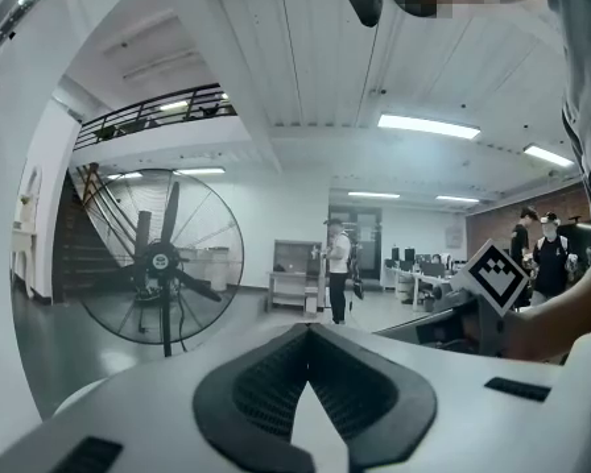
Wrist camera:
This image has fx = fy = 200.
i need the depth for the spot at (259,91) The spot at (259,91) sits about 1975 millimetres away.
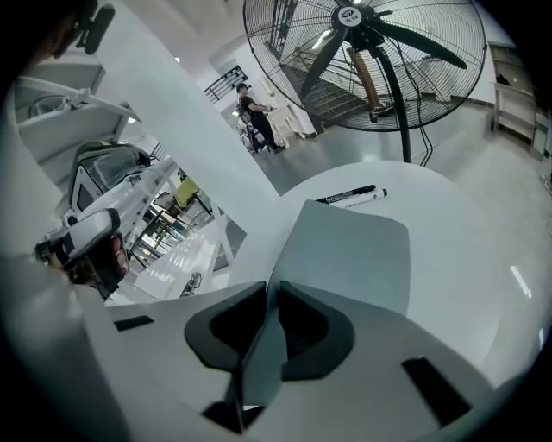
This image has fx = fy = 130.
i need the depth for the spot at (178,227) The spot at (178,227) sits about 2791 millimetres away.
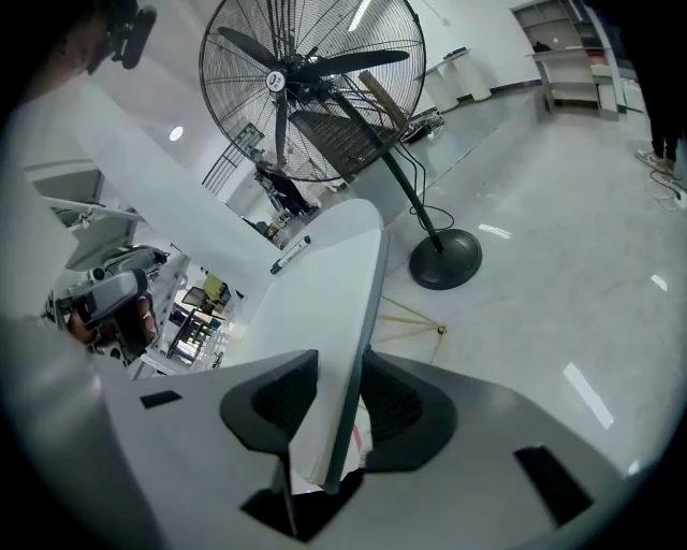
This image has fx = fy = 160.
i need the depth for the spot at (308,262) The spot at (308,262) sits about 273 millimetres away.
